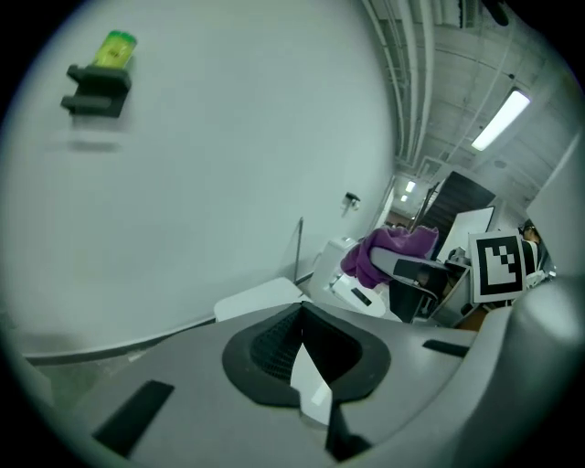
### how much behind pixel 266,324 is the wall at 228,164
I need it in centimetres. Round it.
40 cm

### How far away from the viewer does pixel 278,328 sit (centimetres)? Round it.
7 cm

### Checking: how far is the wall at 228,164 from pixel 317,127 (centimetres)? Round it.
57 cm

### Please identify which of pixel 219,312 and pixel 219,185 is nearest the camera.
pixel 219,312

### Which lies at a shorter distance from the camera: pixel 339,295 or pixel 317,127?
pixel 317,127

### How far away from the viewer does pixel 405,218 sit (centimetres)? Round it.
409 cm

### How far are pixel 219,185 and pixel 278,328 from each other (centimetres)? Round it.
56 cm

